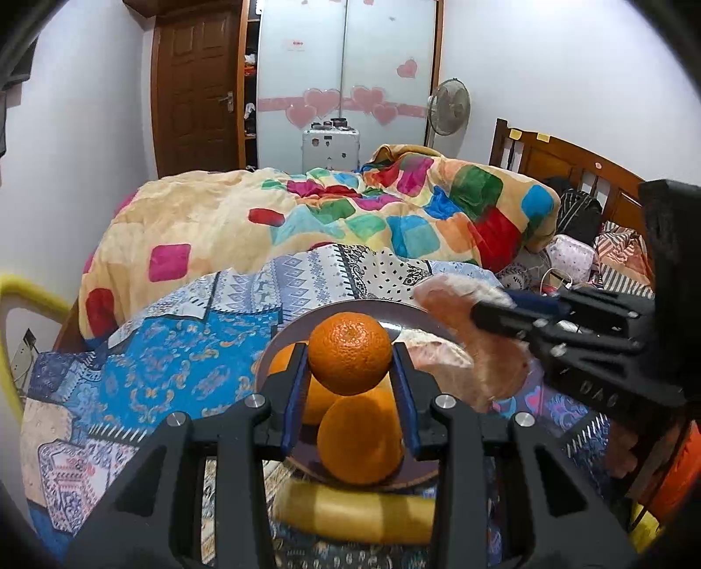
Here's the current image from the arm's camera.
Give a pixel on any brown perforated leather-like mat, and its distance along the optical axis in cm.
I don't see the brown perforated leather-like mat anywhere in the frame.

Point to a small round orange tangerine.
349,352

